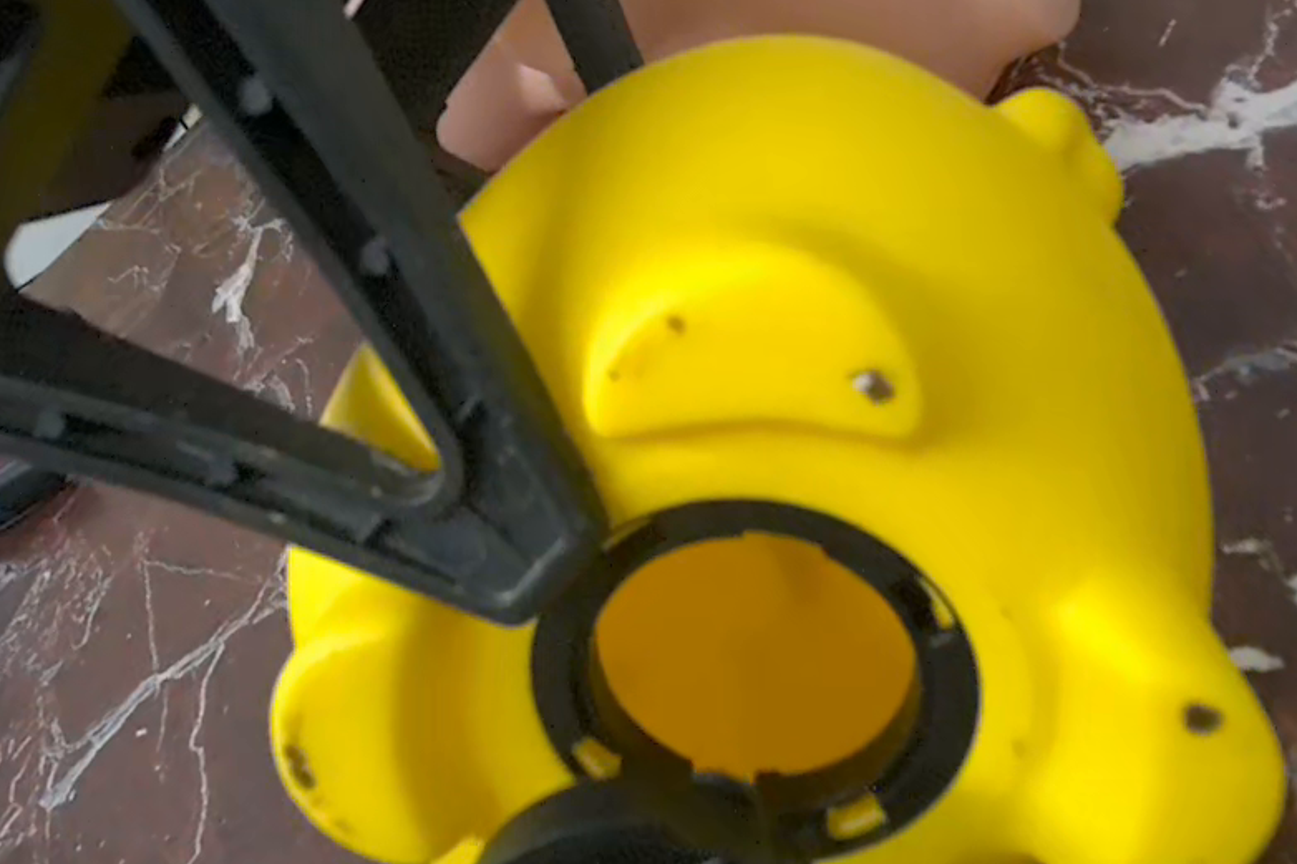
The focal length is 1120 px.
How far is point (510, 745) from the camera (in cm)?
11.6
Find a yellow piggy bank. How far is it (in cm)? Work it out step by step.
Location: (823, 289)
Edge pixels: (549, 387), (1285, 787)
Apparent size = √((1285 - 549)² + (787 - 387)²) = 838 px
True size ≈ 7.2 cm
Distance from the camera = focal length × true size / apparent size = 1120 × 7.2 / 838 = 9.6 cm
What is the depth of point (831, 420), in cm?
9.2
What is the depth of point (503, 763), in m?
0.117
